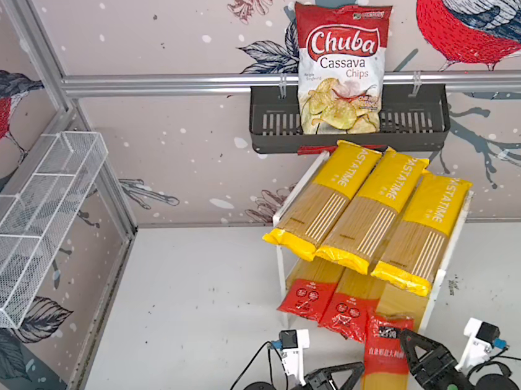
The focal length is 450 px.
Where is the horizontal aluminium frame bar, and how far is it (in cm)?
(74, 85), 94.3 cm
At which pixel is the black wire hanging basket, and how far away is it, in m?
(414, 115), 0.966 m
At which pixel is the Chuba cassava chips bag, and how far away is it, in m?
(341, 48), 0.853 m
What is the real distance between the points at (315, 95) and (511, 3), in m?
0.41
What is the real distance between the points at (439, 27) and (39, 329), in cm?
100.6
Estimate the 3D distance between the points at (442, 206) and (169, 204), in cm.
77.6
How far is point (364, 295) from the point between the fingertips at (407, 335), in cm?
13.5
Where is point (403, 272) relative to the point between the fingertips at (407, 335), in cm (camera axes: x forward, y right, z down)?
-8.6, -2.2, -10.9
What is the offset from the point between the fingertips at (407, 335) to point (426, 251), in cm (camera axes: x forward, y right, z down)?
-5.9, 1.8, -14.1
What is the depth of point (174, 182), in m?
1.18
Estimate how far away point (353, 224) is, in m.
0.74
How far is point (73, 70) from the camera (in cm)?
94.6
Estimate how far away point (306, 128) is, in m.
0.90
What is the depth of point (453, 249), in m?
0.70
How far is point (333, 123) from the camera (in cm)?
88.6
